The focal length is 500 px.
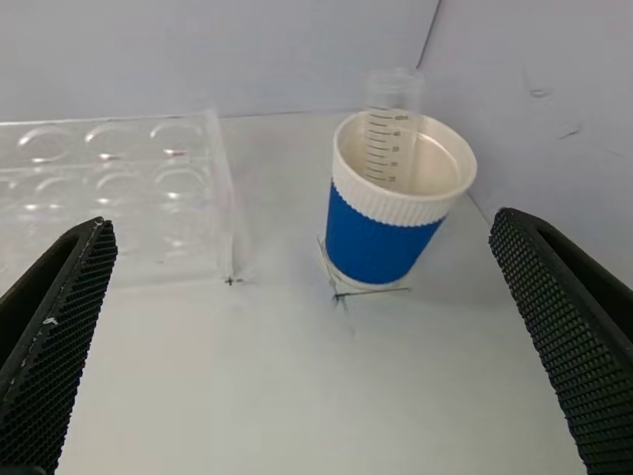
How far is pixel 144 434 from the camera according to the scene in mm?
237

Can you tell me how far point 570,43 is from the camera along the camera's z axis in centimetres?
29.5

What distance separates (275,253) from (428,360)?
11.7cm

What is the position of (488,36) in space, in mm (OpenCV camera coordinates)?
(117, -139, 359)

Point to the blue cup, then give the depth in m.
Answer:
(395,197), 0.251 m

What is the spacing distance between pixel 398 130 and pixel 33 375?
0.259m

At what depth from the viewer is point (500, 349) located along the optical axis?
0.308 metres

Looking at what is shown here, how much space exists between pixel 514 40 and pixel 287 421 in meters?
0.277

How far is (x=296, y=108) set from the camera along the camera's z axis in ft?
1.466

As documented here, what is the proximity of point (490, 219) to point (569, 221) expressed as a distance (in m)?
0.075

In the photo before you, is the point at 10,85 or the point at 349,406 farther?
the point at 10,85

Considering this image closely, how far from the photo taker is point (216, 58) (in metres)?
0.389

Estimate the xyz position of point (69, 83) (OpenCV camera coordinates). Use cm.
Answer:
(-19.0, -11.9, 36.7)

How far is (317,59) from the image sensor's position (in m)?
0.417

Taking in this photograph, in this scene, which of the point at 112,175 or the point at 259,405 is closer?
the point at 259,405

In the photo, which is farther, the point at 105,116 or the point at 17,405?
the point at 105,116

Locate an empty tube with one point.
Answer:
(392, 124)

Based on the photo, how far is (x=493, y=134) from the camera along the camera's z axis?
0.365 metres

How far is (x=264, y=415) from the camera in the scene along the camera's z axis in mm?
255
